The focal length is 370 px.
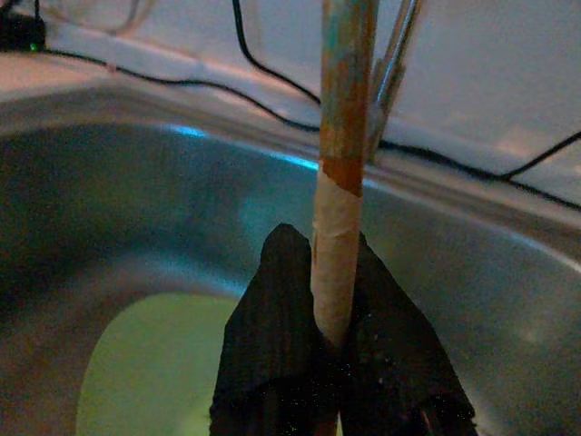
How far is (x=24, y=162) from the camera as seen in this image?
266 millimetres

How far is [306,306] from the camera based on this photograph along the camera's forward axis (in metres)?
0.064

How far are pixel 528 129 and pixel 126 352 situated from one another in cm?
41.9

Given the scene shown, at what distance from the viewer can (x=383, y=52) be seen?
333 millimetres

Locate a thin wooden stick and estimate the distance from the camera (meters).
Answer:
(343,153), 0.059 meters

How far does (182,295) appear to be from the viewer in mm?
360

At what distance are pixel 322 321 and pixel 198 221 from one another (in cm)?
31.7

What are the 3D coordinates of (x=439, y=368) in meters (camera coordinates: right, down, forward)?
(0.024, 0.024, 0.057)

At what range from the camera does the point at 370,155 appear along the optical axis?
0.345m

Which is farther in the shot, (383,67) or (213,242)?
(213,242)

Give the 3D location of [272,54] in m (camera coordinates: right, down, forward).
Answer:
(-0.017, -0.163, 0.374)

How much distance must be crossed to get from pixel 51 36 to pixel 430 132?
1.470ft

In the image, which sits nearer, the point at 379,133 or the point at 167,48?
the point at 379,133

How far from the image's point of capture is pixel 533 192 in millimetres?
364

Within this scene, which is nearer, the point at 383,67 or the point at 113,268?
the point at 383,67

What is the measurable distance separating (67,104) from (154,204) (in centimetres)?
11.3

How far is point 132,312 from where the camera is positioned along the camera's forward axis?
1.076ft

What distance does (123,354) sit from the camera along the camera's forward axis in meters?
0.294
